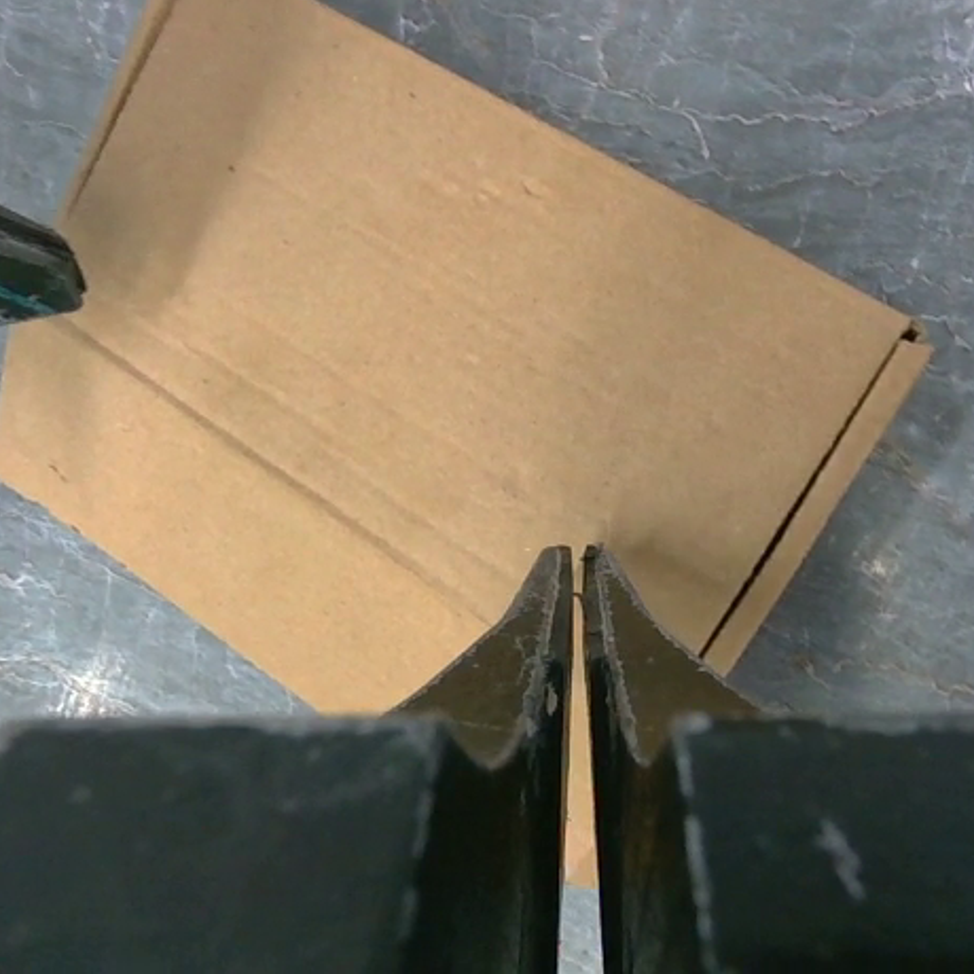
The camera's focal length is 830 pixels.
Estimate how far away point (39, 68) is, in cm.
25.3
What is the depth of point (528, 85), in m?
0.21
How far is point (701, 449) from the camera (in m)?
0.15
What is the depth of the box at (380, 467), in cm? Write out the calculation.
True span ~ 13.4 cm
Edge pixels: (271, 672), (559, 134)
Span in pixels = sqrt((559 - 271)**2 + (672 - 134)**2) = 610 px
Distance = focal length * true span / span in pixels = 830 * 13.4 / 610 = 18.2 cm
